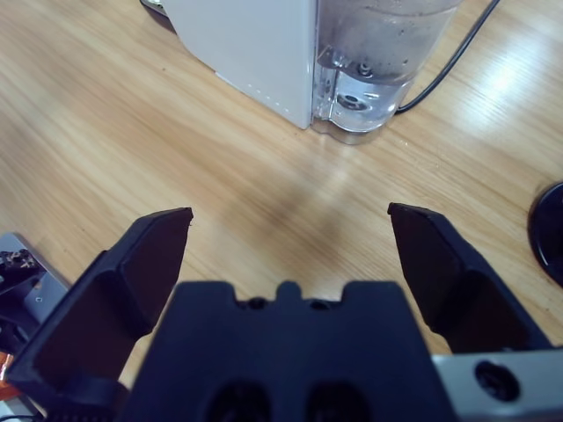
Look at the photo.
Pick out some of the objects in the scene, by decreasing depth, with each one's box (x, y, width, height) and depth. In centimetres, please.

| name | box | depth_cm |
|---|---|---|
| black round object | [528, 182, 35, 105] | 23.6 |
| white coffee machine | [161, 0, 300, 134] | 17.3 |
| black round object | [475, 361, 45, 41] | 4.7 |

